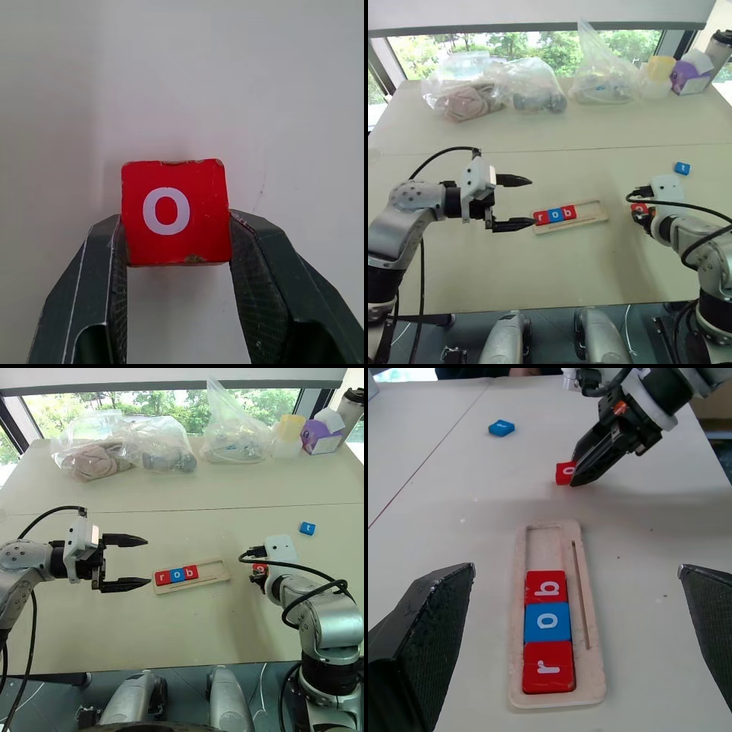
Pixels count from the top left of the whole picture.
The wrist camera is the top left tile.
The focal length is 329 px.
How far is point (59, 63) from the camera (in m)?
0.12
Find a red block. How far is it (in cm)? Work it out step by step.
Position in the image: (174, 212)
Edge pixels: (121, 213), (228, 211)
Size in pixels = sqrt((228 - 121)^2 + (213 - 211)^2) = 107 px
Physical size ≈ 3.1 cm
Distance = focal length * physical size / size in pixels = 329 * 3.1 / 107 = 9.5 cm
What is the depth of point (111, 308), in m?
0.06
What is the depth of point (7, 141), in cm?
10.9
